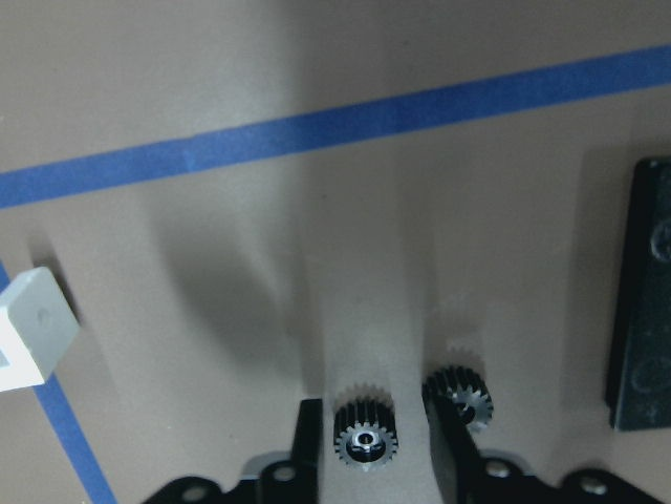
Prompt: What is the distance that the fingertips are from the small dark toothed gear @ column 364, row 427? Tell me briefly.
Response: Close to 0.5 centimeters.

